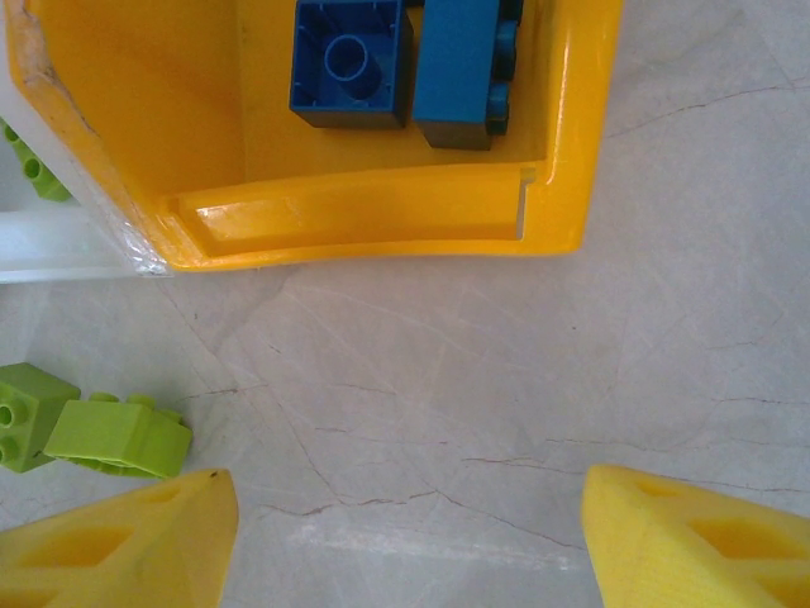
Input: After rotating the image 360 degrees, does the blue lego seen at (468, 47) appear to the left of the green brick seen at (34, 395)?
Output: no
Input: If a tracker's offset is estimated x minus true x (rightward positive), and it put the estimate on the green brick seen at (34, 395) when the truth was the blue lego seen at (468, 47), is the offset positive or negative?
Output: negative
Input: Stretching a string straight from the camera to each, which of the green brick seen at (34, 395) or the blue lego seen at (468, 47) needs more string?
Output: the green brick
